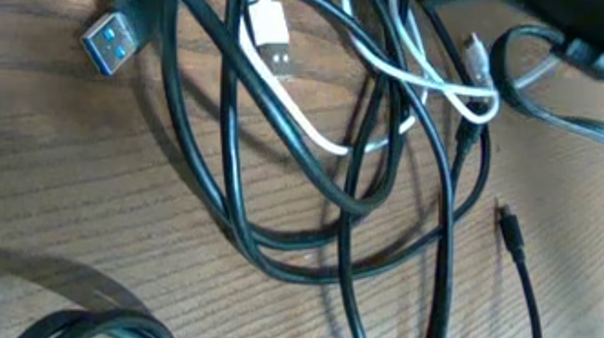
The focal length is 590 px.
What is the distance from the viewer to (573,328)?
1.288ft

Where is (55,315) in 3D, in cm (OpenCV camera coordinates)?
(-6.0, 3.6, 13.8)

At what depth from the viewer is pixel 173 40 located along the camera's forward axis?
0.172m

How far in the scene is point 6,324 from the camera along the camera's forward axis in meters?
0.132

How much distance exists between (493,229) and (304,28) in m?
0.166

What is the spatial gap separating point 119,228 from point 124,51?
1.94 inches

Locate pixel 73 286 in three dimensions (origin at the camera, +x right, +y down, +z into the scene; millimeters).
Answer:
(-59, 30, 146)

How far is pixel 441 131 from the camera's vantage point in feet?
0.979

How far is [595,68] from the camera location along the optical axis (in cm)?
15.2

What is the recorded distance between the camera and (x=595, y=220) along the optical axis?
455 millimetres

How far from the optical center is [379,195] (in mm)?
227

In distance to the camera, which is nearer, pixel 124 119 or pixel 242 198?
pixel 124 119

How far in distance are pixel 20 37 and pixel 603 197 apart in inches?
17.72

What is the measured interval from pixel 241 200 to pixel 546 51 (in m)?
0.321

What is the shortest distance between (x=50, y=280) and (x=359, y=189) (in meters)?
0.132

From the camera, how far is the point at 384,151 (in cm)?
25.8

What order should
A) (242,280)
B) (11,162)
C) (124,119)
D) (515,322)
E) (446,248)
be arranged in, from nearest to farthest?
(11,162), (124,119), (242,280), (446,248), (515,322)

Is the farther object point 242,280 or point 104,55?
point 242,280

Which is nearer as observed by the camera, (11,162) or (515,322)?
(11,162)

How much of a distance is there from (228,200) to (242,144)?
0.028m

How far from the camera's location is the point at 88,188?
15.4cm

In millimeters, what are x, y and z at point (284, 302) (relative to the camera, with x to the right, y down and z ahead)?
(-6, 46, 201)

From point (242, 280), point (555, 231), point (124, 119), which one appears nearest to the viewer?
point (124, 119)
